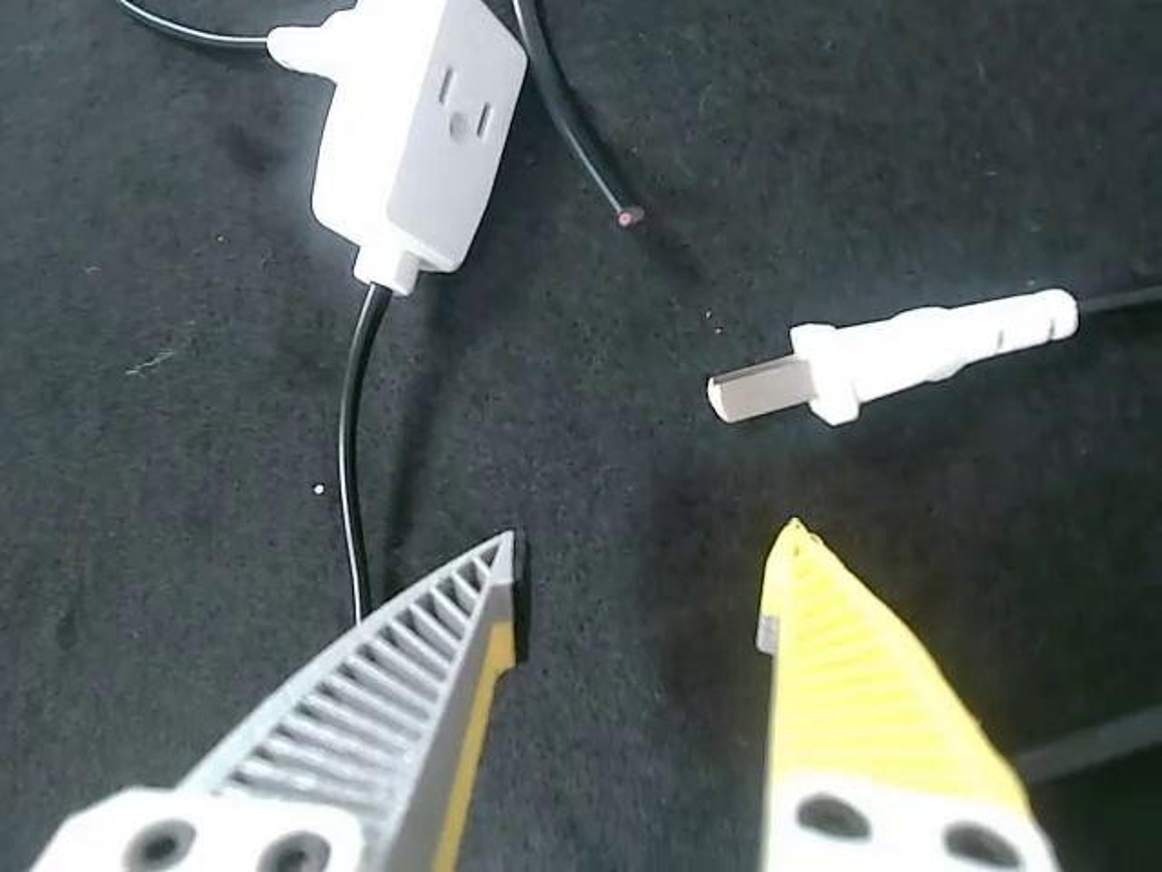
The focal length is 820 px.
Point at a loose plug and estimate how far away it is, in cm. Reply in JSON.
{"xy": [892, 356], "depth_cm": 12.7}
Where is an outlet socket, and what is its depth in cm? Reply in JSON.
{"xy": [409, 126], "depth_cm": 14.8}
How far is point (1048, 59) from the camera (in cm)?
13.9
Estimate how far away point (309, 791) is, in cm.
8.0
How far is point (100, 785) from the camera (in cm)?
18.4
